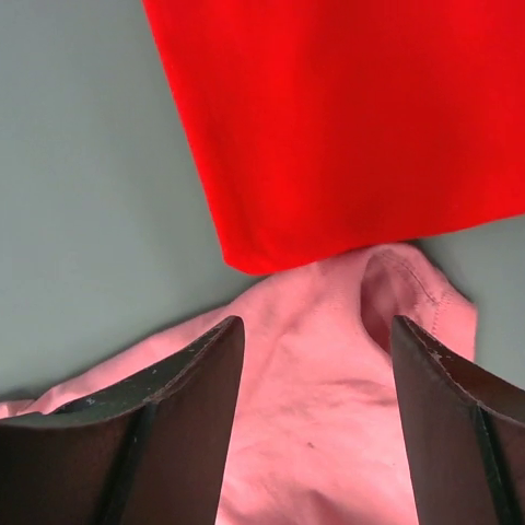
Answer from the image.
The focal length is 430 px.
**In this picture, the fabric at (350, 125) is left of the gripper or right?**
right

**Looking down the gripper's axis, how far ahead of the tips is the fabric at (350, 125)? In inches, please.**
2.1 inches

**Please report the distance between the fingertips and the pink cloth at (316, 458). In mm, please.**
119 millimeters

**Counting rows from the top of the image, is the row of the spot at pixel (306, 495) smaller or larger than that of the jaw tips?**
larger

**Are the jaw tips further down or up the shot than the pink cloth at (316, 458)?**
up

